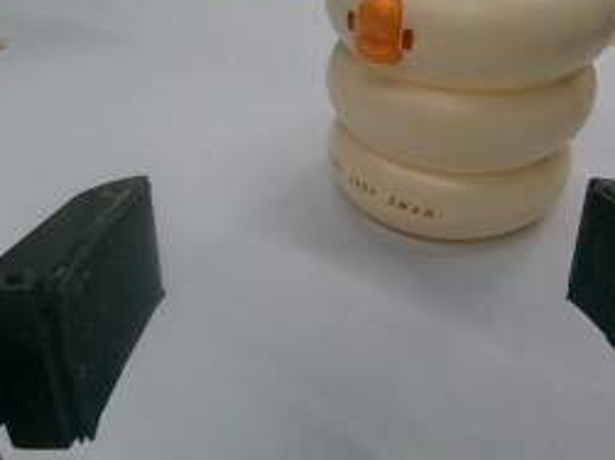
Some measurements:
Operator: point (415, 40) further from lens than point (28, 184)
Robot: no
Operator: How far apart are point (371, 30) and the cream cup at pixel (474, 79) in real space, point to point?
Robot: Straight line: 1.4 in.
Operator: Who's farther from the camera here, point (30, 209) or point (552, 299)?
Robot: Point (30, 209), it's more distant.
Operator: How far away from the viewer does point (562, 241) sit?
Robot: About 8.2 in from the camera.
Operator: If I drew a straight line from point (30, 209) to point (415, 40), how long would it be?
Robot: Somewhere around 7.1 in.
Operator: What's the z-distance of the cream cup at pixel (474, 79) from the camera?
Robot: The depth is 6.3 in.
